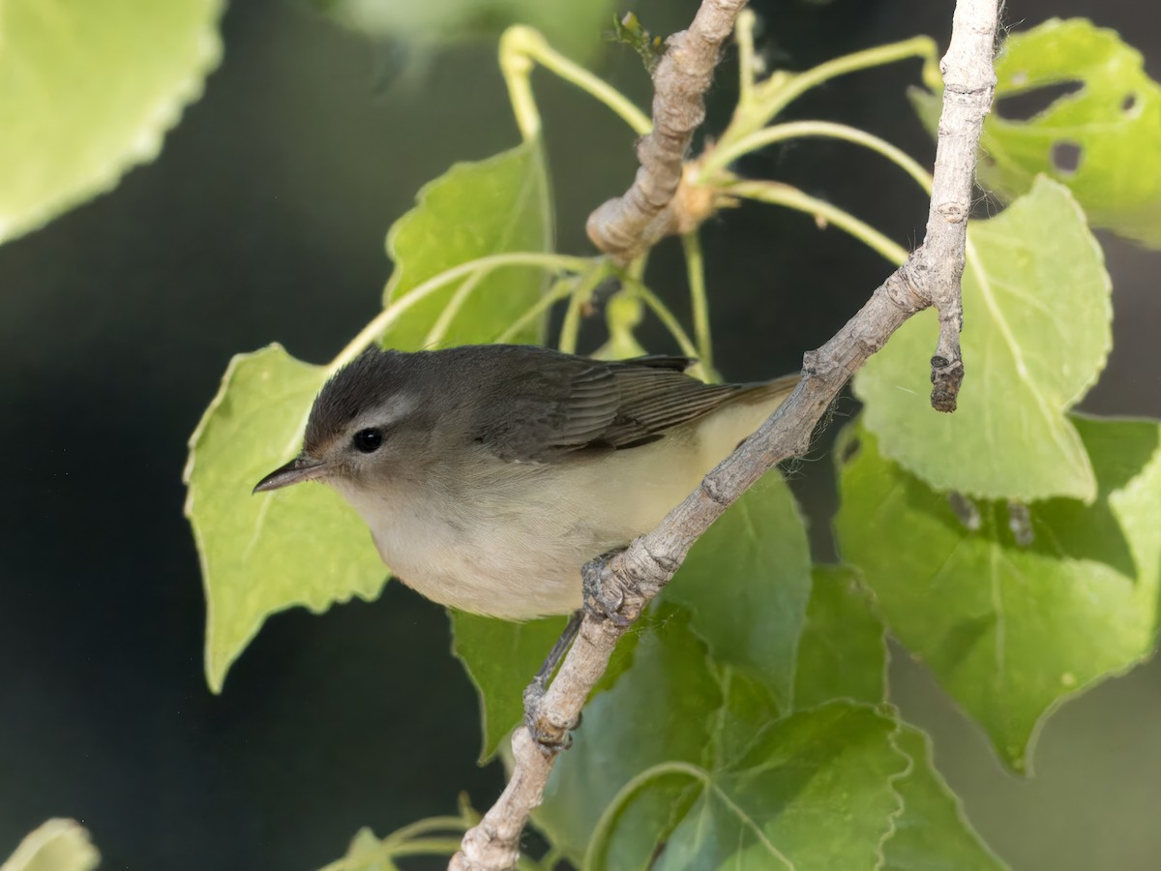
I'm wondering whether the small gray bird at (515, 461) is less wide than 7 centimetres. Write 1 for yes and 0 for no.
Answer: 1
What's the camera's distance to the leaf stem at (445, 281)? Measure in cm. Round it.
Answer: 30
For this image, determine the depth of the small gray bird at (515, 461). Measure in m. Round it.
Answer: 0.29
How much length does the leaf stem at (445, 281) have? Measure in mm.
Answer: 49
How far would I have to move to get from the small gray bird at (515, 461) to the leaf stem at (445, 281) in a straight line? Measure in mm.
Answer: 35
